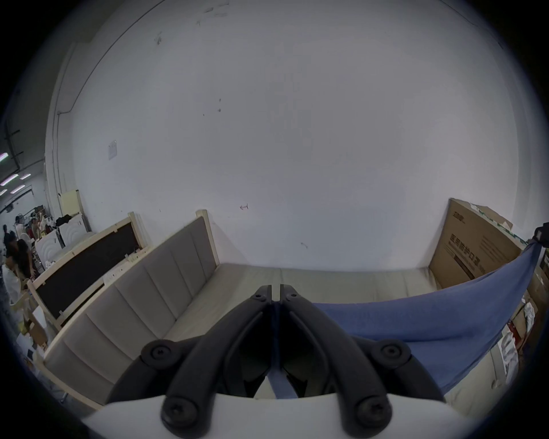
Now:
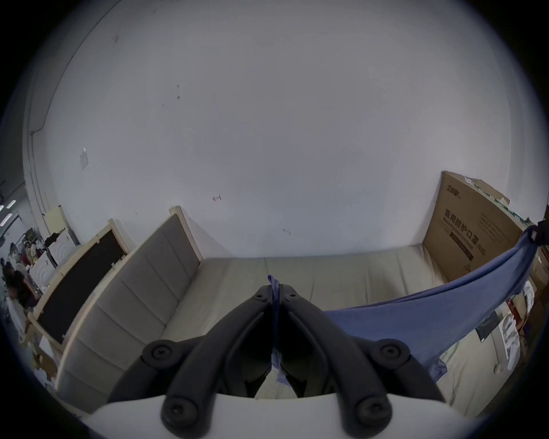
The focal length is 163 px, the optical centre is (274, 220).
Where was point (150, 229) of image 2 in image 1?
[171, 228]
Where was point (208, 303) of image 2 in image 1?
[222, 304]
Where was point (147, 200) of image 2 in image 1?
[174, 200]
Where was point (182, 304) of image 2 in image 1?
[195, 302]
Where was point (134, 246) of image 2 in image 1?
[151, 242]
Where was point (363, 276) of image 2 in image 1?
[371, 292]
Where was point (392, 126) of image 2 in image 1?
[406, 156]
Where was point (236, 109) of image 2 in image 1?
[272, 129]
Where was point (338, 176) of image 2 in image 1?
[356, 199]
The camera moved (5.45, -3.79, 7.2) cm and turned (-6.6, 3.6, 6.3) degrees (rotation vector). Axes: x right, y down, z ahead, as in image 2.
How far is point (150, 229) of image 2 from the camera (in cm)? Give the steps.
Same point in image 1: (171, 228)
Lens distortion: too large to triangulate
Estimated depth ≈ 95.8 cm
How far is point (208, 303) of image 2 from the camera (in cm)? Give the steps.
Same point in image 1: (222, 304)
Lens distortion: too large to triangulate
Estimated depth ≈ 68.1 cm
